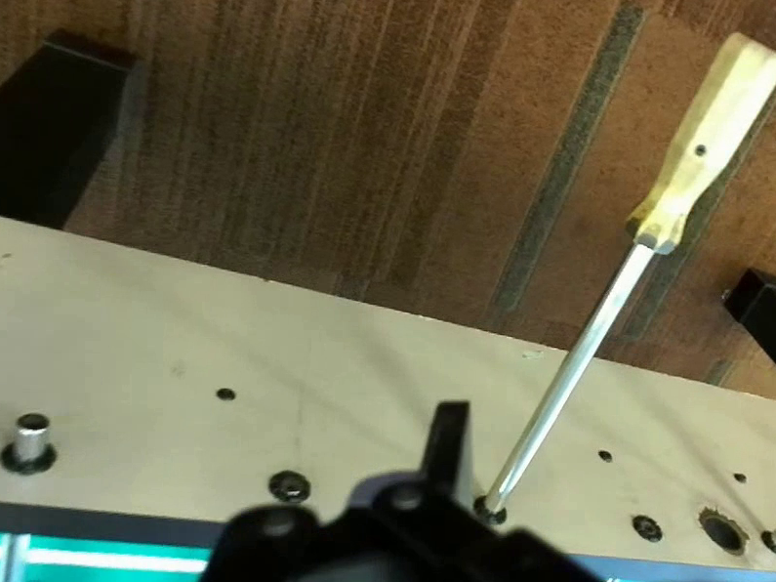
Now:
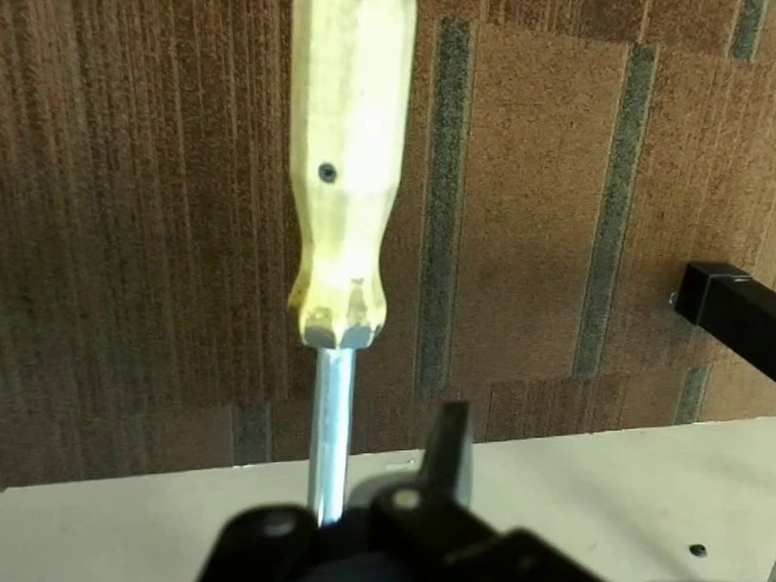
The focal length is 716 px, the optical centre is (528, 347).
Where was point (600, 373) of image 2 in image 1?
[644, 340]
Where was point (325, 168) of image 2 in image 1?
[699, 147]
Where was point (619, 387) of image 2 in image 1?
[654, 357]
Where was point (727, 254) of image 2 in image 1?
out of view
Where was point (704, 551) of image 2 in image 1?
[745, 477]
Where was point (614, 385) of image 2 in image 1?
[651, 354]
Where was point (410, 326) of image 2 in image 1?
[504, 251]
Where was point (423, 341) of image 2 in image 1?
[510, 267]
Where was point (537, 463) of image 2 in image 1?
[632, 382]
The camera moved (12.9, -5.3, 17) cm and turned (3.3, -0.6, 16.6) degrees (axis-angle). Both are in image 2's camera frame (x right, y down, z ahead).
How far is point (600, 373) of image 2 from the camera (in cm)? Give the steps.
In image 1: (644, 340)
Lens distortion: small
Without the rotation = (644, 340) rotated by (-3.3, 0.6, -16.6) degrees = (651, 347)
Disparity in x = 651 - 600 = 51 px
Pixels from centre = 651 - 528 = 123 px
Depth = (focal length * move right - pixels from centre * move ahead) / disparity = (716 * 12.9 - 123 * 17) / 51 = (9236.4 - 2091) / 51 = 7145.4 / 51 = 140.1 cm
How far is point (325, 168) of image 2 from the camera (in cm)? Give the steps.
In image 1: (699, 147)
Lens distortion: small
Without the rotation = (699, 147) rotated by (-3.3, 0.6, -16.6) degrees = (646, 149)
Disparity in x = 646 - 325 = 321 px
Pixels from centre = 646 - 528 = 118 px
Depth = (focal length * move right - pixels from centre * move ahead) / disparity = (716 * 12.9 - 118 * 17) / 321 = (9236.4 - 2006) / 321 = 7230.4 / 321 = 22.5 cm
